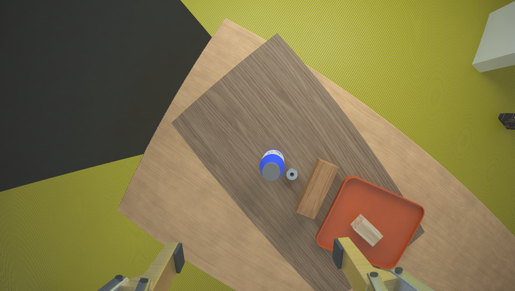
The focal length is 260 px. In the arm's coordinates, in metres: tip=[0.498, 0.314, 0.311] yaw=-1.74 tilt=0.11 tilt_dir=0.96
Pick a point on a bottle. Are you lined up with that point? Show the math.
Bottle: at (272, 164)
Where the gripper would land: (272, 174)
Error right in the picture ≈ 0.001 m
Error up in the picture ≈ 0.014 m
Picture right, in the arm's axes = (cos(yaw), sin(yaw)) = (cos(-1.74), sin(-1.74)) = (-0.168, -0.986)
Picture up, in the arm's axes = (-sin(yaw), cos(yaw)) = (0.986, -0.168)
Move = error right · picture right + error up · picture up = 0.001 · (-0.168, -0.986) + 0.014 · (0.986, -0.168) = (0.014, -0.003) m
New position = tip + move = (0.498, 0.314) + (0.014, -0.003) = (0.512, 0.311) m
Length of the move = √(0.014² + (-0.003)²) = 0.014 m
Lined up (within 0.02 m)? 0.014 < 0.02, so yes
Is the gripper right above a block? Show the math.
Block: at (315, 188)
Where the gripper would land: (272, 174)
Error right in the picture ≈ 0.089 m
Error up in the picture ≈ -0.055 m
Picture right, in the arm's axes = (cos(yaw), sin(yaw)) = (cos(-1.74), sin(-1.74)) = (-0.168, -0.986)
Picture up, in the arm's axes = (-sin(yaw), cos(yaw)) = (0.986, -0.168)
Move = error right · picture right + error up · picture up = 0.089 · (-0.168, -0.986) + (-0.055) · (0.986, -0.168) = (-0.069, -0.079) m
New position = tip + move = (0.498, 0.314) + (-0.069, -0.079) = (0.429, 0.235) m
Length of the move = √((-0.069)² + (-0.079)²) = 0.105 m
Lined up (within 0.02 m)? 0.105 ≥ 0.02, so no
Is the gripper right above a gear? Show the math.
Gear: at (291, 176)
Where the gripper would land: (272, 174)
Error right in the picture ≈ 0.038 m
Error up in the picture ≈ -0.033 m
Picture right, in the arm's axes = (cos(yaw), sin(yaw)) = (cos(-1.74), sin(-1.74)) = (-0.168, -0.986)
Picture up, in the arm's axes = (-sin(yaw), cos(yaw)) = (0.986, -0.168)
Move = error right · picture right + error up · picture up = 0.038 · (-0.168, -0.986) + (-0.033) · (0.986, -0.168) = (-0.039, -0.032) m
New position = tip + move = (0.498, 0.314) + (-0.039, -0.032) = (0.459, 0.282) m
Length of the move = √((-0.039)² + (-0.032)²) = 0.050 m
Lined up (within 0.02 m)? 0.050 ≥ 0.02, so no
